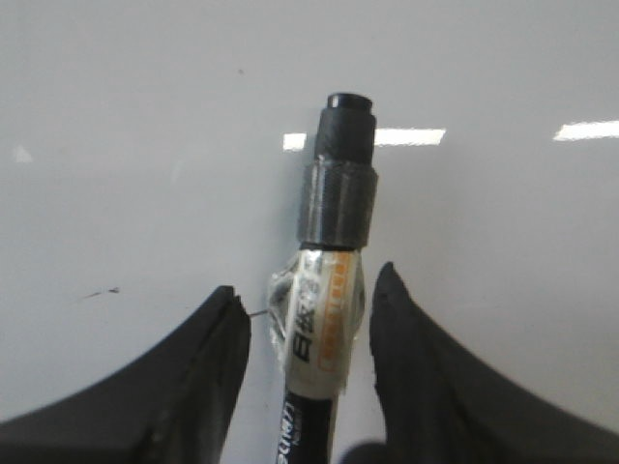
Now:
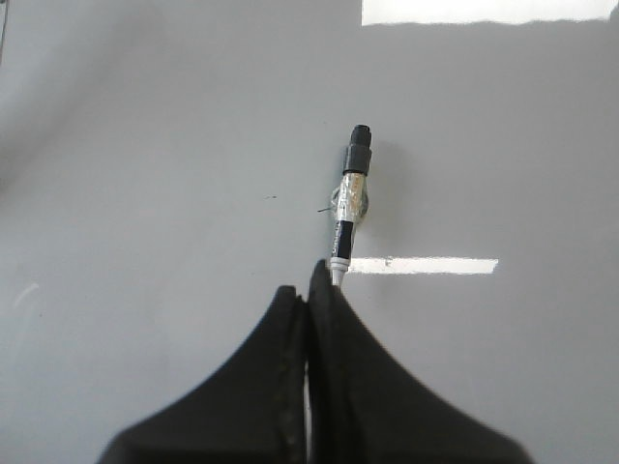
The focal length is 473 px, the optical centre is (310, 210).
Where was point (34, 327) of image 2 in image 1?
out of view
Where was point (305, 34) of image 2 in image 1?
out of view
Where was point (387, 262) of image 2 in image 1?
hidden
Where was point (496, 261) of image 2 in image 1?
out of view
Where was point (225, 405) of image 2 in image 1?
on the gripper
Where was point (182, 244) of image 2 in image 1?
out of view
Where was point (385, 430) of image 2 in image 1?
on the gripper
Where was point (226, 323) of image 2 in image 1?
out of view
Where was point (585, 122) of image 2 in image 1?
out of view
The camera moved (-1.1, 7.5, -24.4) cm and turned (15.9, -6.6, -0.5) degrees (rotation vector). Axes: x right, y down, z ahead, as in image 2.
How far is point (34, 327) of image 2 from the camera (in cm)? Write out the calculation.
Same point in image 1: out of view, so can't triangulate
Depth by eye ≈ 36.4 cm
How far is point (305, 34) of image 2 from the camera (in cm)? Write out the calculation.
Same point in image 1: out of view, so can't triangulate
Depth by eye ≈ 41.2 cm
